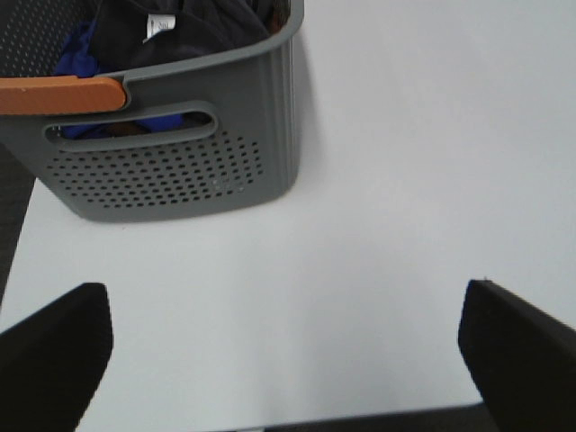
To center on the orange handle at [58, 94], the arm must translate left.
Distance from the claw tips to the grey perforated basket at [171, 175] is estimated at 27.3 cm.
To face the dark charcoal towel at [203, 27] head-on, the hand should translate 7.3 cm to the left and 7.2 cm up.
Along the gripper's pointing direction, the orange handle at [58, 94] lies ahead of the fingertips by 17.7 cm.
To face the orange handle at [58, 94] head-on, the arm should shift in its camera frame up.
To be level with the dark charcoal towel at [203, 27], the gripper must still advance 34.9 cm.
